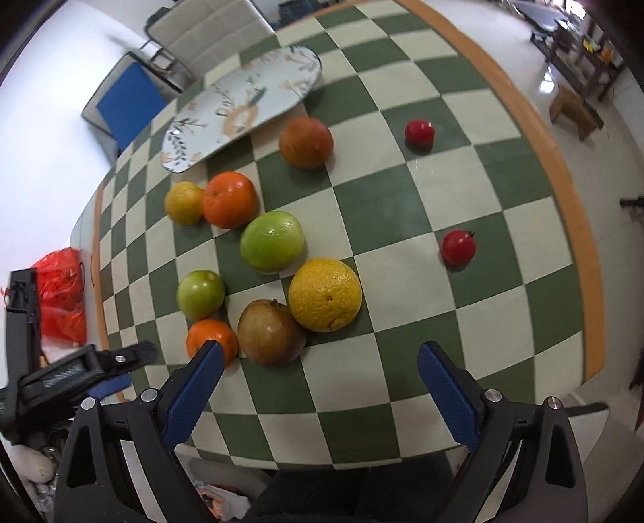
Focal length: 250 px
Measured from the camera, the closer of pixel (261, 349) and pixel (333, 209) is pixel (261, 349).
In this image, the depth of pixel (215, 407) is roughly 11.3 in.
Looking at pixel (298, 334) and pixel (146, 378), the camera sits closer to pixel (298, 334).
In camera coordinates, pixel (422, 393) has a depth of 8.3 in.
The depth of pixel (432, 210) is 8.5 in.
